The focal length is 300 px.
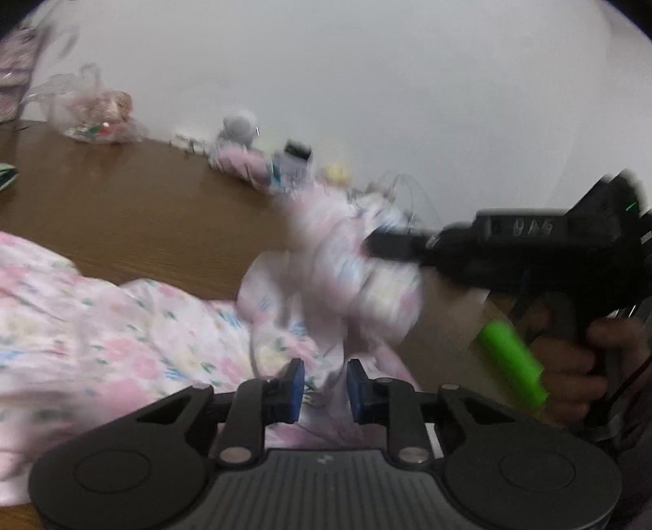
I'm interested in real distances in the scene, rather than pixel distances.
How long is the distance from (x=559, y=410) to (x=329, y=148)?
2.524 ft

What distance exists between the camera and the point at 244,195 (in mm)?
475

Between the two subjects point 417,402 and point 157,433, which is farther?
point 417,402

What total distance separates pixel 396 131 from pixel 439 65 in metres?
0.264

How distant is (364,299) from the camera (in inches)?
6.85

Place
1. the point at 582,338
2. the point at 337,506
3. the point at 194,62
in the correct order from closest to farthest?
1. the point at 337,506
2. the point at 582,338
3. the point at 194,62

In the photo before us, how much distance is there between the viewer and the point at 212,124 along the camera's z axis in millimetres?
610

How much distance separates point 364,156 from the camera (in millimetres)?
784

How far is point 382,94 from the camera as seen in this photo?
26.94 inches

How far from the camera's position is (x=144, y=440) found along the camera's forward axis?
5.7cm

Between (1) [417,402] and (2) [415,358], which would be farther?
(2) [415,358]

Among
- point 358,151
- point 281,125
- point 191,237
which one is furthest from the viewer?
point 358,151

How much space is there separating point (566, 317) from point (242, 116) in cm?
67.7

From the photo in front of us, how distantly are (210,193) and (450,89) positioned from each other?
0.775 metres

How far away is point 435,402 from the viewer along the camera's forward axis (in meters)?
0.094

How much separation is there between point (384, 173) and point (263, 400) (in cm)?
85.5

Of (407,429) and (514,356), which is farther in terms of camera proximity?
(514,356)

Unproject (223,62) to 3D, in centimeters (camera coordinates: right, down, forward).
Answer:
(-24.1, -53.4, 52.5)

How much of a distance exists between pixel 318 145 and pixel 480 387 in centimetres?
67.8

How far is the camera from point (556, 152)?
37.61 inches

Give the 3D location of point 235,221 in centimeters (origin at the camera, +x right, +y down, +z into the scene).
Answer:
(-11.9, -9.3, 37.5)

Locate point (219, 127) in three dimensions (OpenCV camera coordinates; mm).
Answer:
(-259, -398, 622)

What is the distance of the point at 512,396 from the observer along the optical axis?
0.334m
